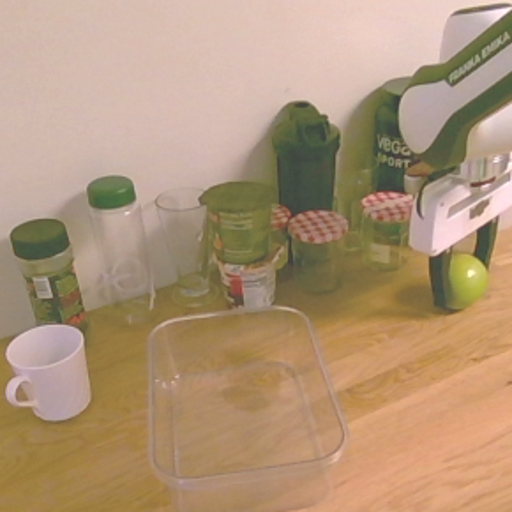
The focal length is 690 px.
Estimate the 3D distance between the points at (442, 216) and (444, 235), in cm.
2.7
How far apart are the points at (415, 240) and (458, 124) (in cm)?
20.1
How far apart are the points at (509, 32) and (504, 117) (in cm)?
11.9
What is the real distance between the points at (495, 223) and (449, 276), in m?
0.106
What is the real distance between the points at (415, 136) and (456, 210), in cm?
17.1
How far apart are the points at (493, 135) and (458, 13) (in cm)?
15.6
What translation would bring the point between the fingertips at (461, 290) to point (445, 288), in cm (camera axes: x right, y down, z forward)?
-3.4, 0.3, -5.3
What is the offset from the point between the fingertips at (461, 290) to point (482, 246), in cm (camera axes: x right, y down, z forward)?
2.5, -5.7, -1.0
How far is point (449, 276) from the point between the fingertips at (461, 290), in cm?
6.9
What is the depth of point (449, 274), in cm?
86.5
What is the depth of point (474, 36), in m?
0.708
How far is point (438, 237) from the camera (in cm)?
80.3
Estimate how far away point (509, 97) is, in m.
0.566
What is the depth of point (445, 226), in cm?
80.5
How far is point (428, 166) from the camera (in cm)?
68.7
